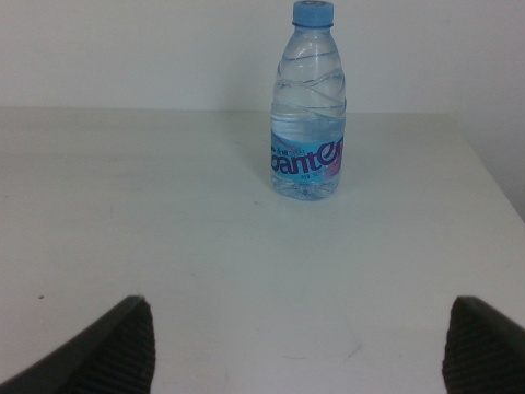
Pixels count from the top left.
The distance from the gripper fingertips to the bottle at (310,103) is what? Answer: About 310 mm
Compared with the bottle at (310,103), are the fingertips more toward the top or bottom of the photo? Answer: Bottom
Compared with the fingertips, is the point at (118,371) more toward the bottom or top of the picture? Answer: Bottom
